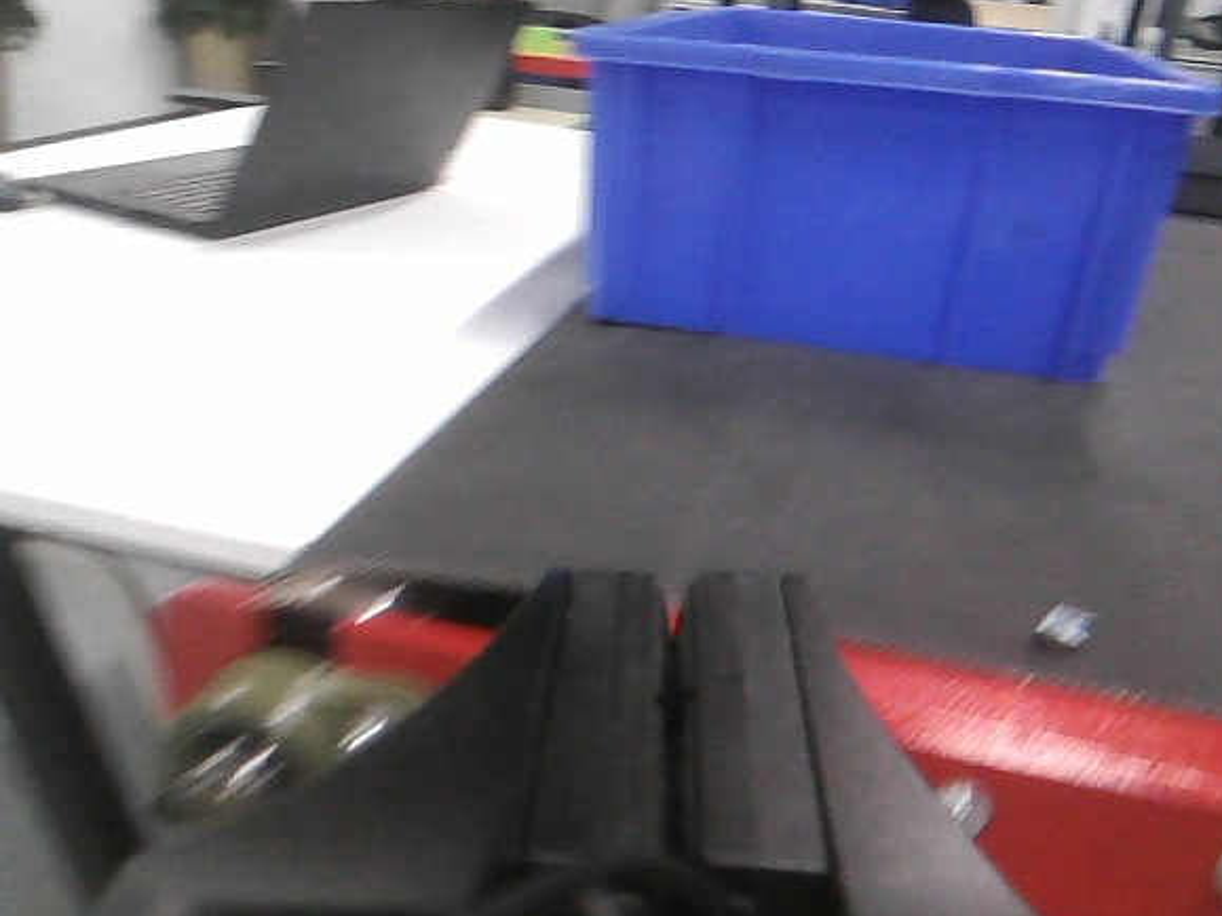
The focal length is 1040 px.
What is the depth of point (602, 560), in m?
0.404
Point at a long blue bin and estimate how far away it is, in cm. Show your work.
Pixel: (847, 182)
Edge pixels: (596, 146), (1161, 220)
Apparent size = √((1161 − 596)² + (220 − 146)²) = 570 px
Actual size ≈ 31.4 cm
Distance from the camera = focal length × actual size / apparent size = 1040 × 31.4 / 570 = 57.3 cm
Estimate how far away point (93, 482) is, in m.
0.461
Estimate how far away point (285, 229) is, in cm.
85.8
